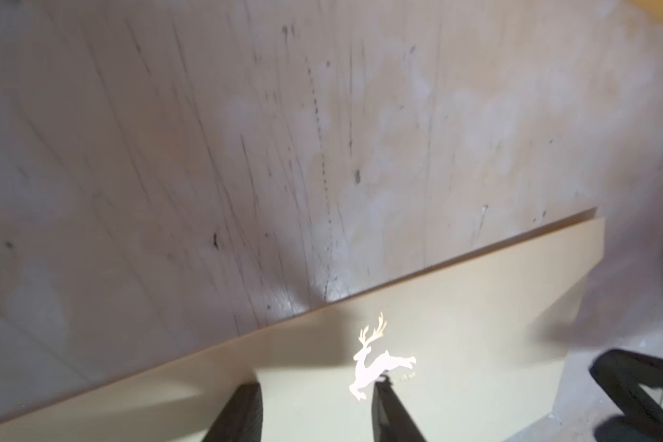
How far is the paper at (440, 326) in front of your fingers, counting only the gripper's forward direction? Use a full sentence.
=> Counting only the direction the gripper points, the paper at (440, 326) is ahead of the jaw tips by 3.0 cm.
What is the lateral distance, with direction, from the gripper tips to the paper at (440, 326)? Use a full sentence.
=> The side-to-side move that centers the gripper on the paper at (440, 326) is 5.1 cm right.
